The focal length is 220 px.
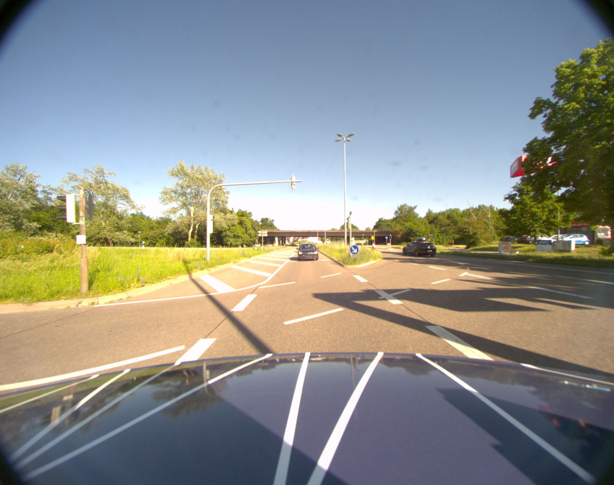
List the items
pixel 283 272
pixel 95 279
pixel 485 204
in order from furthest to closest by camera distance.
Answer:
1. pixel 485 204
2. pixel 283 272
3. pixel 95 279

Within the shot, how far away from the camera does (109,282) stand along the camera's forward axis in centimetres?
720

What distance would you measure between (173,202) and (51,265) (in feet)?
100

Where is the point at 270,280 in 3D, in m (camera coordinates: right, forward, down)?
(-1.66, 9.49, 1.56)

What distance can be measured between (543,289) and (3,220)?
157 ft

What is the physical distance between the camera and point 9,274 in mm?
8807

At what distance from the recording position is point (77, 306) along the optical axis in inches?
228

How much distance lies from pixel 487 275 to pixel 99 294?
1522 centimetres

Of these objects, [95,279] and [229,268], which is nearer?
[95,279]

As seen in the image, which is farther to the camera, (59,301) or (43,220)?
(43,220)

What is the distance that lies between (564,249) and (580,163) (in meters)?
8.46

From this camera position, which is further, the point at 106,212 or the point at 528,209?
the point at 106,212

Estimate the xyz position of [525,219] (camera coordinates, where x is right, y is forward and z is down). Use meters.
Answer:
(26.88, 26.60, -3.10)

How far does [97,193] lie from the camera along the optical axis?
28.5 meters

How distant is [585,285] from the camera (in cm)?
788

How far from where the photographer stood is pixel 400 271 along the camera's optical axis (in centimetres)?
1140

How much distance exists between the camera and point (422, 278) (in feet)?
30.0

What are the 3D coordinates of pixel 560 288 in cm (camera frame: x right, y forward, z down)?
(866, 739, 148)

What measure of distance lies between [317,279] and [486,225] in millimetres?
43595

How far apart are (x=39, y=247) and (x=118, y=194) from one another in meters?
31.6

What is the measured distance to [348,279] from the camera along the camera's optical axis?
30.2ft

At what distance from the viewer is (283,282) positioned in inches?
352

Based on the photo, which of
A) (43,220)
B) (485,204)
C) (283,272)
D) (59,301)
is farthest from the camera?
(485,204)
